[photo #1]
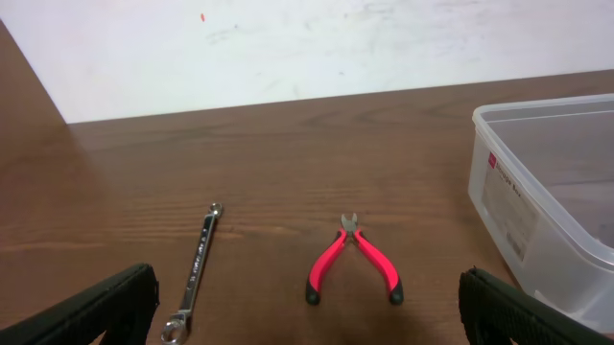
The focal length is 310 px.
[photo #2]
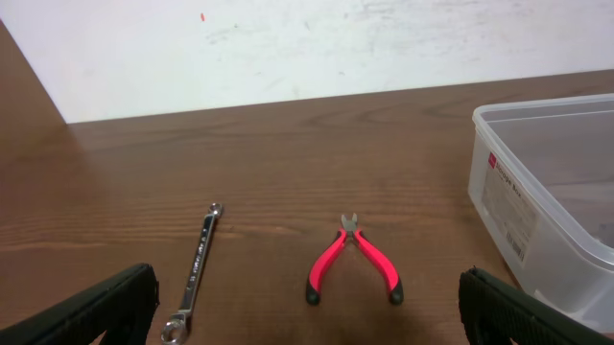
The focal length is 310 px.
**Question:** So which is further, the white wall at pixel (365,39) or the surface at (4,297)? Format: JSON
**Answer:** {"answer": "white wall at pixel (365,39)"}

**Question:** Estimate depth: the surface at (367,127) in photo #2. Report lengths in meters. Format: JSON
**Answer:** {"answer_m": 0.488}

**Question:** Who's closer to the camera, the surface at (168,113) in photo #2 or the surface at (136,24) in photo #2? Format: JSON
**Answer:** {"answer": "surface at (136,24) in photo #2"}

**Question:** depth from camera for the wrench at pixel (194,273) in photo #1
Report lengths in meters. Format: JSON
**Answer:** {"answer_m": 0.298}

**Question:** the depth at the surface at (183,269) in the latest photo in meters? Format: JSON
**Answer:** {"answer_m": 0.307}

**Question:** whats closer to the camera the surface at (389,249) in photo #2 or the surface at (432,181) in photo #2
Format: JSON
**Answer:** {"answer": "surface at (389,249) in photo #2"}

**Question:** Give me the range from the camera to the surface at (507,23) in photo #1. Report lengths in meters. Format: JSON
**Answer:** {"answer_m": 0.514}

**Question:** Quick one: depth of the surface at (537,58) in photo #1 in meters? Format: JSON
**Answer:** {"answer_m": 0.546}

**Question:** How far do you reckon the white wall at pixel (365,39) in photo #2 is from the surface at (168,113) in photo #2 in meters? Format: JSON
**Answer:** {"answer_m": 0.407}

